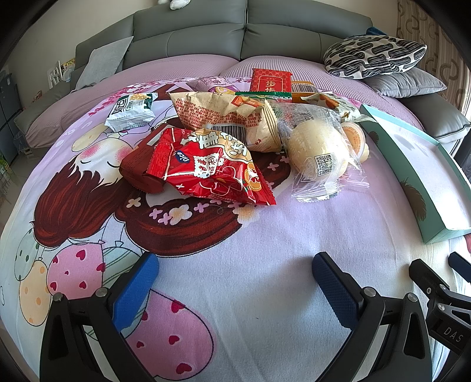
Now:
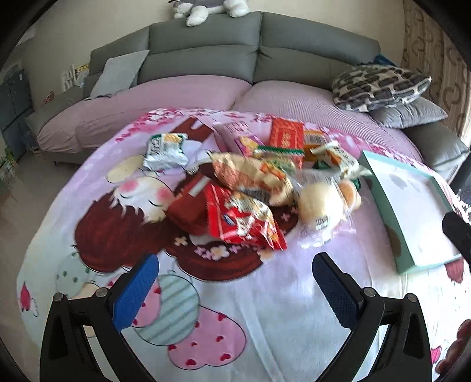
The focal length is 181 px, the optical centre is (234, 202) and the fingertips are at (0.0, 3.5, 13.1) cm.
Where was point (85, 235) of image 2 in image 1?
[42, 209]
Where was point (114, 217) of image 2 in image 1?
[70, 185]
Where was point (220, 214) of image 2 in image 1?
[172, 152]
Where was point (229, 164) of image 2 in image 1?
[193, 101]
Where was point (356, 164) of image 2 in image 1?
[357, 111]
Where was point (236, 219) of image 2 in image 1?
[193, 156]
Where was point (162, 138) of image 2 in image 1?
[129, 98]
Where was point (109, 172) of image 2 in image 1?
[75, 142]
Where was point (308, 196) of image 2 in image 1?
[301, 133]
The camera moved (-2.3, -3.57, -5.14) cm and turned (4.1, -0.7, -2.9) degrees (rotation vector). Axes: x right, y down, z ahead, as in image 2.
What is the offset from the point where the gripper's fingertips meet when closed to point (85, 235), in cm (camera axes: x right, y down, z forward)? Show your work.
In image 1: (42, 209)
Lens distortion: too large to triangulate
Estimated depth ≈ 16.5 cm
Right of the camera ≈ -18.6 cm
Down from the camera ≈ 4.1 cm
Offset = (right, down, depth) - fingertips = (-18.6, 4.1, 16.5) - (0.0, 3.5, 13.1) = (-18.6, 0.6, 3.4) cm
Between the fingers? no
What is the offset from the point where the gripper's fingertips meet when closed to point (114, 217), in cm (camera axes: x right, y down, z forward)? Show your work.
In image 1: (70, 185)
Lens distortion: too large to triangulate
Estimated depth ≈ 18.8 cm
Right of the camera ≈ -15.0 cm
Down from the camera ≈ 1.8 cm
Offset = (right, down, depth) - fingertips = (-15.0, 1.8, 18.8) - (0.0, 3.5, 13.1) = (-15.0, -1.7, 5.7) cm
Between the fingers? no
